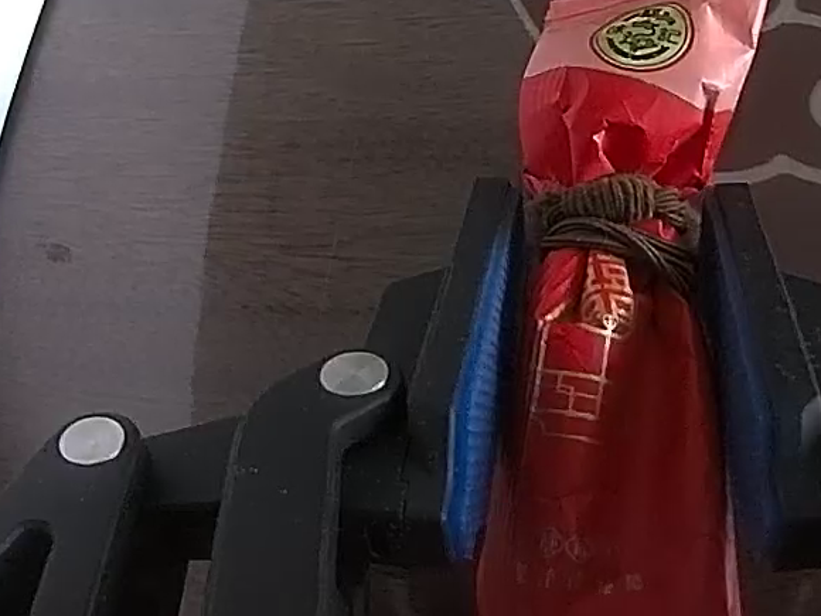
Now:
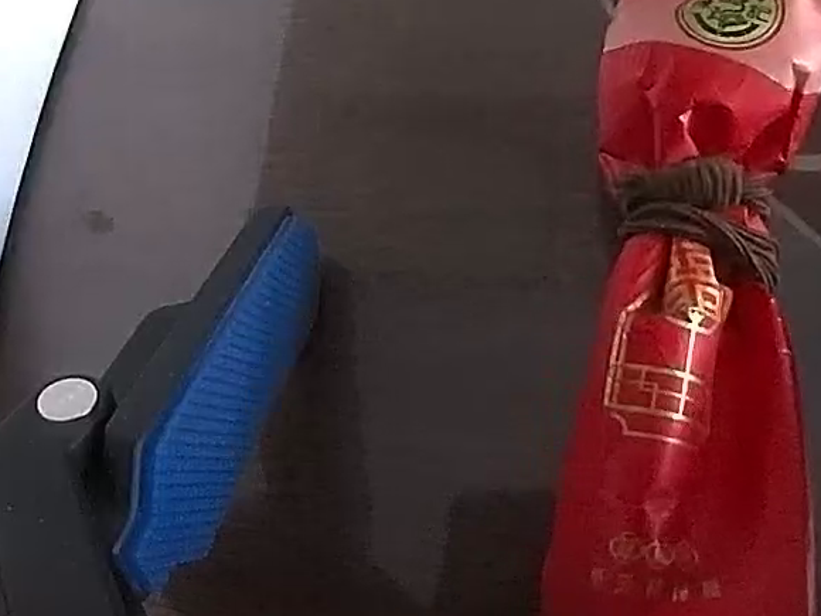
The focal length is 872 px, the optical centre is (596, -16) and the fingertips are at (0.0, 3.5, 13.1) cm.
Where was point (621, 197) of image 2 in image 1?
[542, 213]
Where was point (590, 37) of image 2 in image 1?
[515, 64]
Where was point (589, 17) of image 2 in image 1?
[517, 45]
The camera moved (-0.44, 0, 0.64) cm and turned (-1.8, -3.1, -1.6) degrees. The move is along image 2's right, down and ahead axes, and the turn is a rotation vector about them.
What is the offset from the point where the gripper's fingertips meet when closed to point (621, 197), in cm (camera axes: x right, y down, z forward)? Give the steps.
In image 1: (542, 213)
Lens distortion: small
Without the rotation = (542, 213) rotated by (1.8, 3.1, 1.6) degrees = (584, 183)
Parallax in x = 584 - 621 = -37 px
Pixels from centre = 584 - 596 = -12 px
Depth = (focal length · move right - pixels from centre · move ahead) / parallax = (872 · (-0.44) - (-12) · 0.64) / (-37) = (-383.68 - (-7.68)) / (-37) = -376 / (-37) = 10.2 cm
Right of the camera = (x - centre x) · depth / focal length = (621 - 596) · 10.2 / 872 = 0.3 cm
Down from the camera = (y - centre y) · depth / focal length = (197 - (-16)) · 10.2 / 872 = 2.5 cm
Offset = (right, down, depth) - fingertips = (0.3, 2.5, 10.2) - (0.0, 3.5, 13.1) = (0.3, -1.0, -2.9) cm
If I closed now, would that point be between the fingertips? maybe
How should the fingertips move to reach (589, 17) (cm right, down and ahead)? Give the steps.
In image 1: (517, 45)
Lens distortion: small
Without the rotation = (517, 45) rotated by (1.8, 3.1, 1.6) degrees = (563, 16)
Parallax in x = 563 - 589 = -26 px
Pixels from centre = 563 - 596 = -33 px
Depth = (focal length · move right - pixels from centre · move ahead) / parallax = (872 · (-0.44) - (-33) · 0.64) / (-26) = (-383.68 - (-21.12)) / (-26) = -362.56 / (-26) = 13.9 cm
Right of the camera = (x - centre x) · depth / focal length = (589 - 596) · 13.9 / 872 = -0.1 cm
Down from the camera = (y - centre y) · depth / focal length = (17 - (-16)) · 13.9 / 872 = 0.5 cm
Offset = (right, down, depth) - fingertips = (-0.1, 0.5, 13.9) - (0.0, 3.5, 13.1) = (-0.1, -3.0, 0.8) cm
If I closed now, would that point be between the fingertips? no
